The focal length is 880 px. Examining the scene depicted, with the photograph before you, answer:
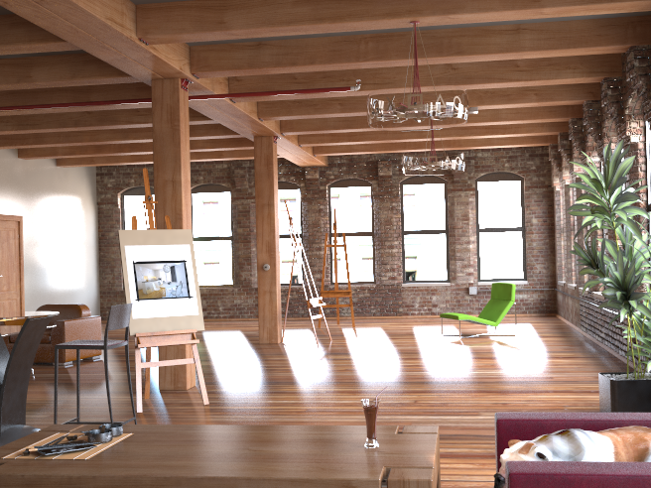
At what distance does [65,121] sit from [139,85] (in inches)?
86.2

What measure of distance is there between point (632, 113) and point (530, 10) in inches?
122

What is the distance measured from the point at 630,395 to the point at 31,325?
4.40 metres

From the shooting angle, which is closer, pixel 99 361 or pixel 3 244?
pixel 99 361

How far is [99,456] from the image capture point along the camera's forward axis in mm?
3312

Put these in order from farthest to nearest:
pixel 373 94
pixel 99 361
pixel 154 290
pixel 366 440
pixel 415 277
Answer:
pixel 415 277 → pixel 99 361 → pixel 154 290 → pixel 373 94 → pixel 366 440

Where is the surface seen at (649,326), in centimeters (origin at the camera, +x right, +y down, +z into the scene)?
(240, 61, 654)

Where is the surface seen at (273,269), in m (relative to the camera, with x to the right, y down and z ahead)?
(-0.77, 0.37, 12.99)

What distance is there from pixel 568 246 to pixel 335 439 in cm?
1241

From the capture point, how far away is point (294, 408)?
7.46 metres

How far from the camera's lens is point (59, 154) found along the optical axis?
15.1 metres

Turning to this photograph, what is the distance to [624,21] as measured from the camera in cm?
804

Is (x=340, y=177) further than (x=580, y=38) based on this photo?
Yes

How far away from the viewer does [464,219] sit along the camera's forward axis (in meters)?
17.4

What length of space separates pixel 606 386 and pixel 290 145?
8417 mm

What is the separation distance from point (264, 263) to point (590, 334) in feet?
15.8

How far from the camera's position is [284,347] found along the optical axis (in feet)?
40.8

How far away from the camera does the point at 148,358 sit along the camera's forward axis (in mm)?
8097

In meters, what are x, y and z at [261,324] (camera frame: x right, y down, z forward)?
(-0.95, 1.20, 13.02)

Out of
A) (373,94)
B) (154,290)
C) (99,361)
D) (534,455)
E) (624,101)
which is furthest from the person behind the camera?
(99,361)

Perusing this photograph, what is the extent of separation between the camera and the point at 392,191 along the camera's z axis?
17.5m

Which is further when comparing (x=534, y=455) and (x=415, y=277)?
(x=415, y=277)

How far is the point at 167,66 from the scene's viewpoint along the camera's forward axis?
8.16 meters
